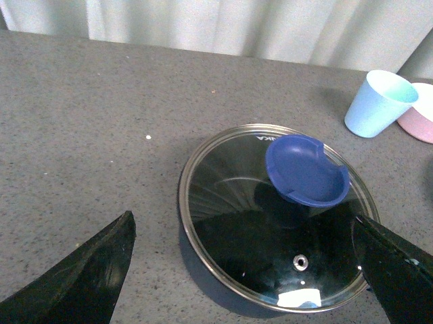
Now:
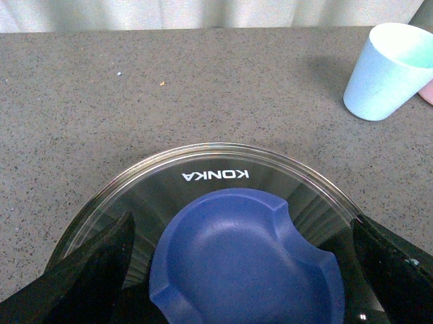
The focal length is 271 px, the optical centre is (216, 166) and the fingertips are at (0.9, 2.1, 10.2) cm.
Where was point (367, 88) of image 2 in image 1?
[362, 113]
